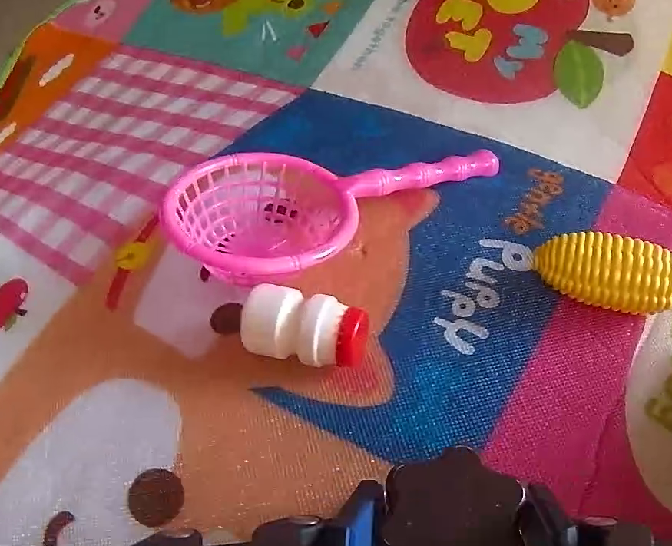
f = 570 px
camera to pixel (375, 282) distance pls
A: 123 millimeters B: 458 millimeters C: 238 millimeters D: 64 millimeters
C
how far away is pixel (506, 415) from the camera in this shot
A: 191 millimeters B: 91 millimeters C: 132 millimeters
A
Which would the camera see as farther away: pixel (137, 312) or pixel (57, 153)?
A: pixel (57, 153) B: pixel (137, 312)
A
